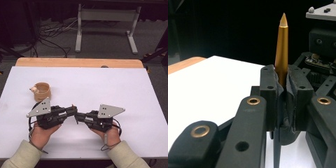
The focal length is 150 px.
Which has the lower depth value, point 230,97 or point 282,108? Point 282,108
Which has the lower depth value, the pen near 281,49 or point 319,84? The pen near 281,49
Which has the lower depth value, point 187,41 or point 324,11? Point 324,11
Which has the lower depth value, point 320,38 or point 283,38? Point 283,38
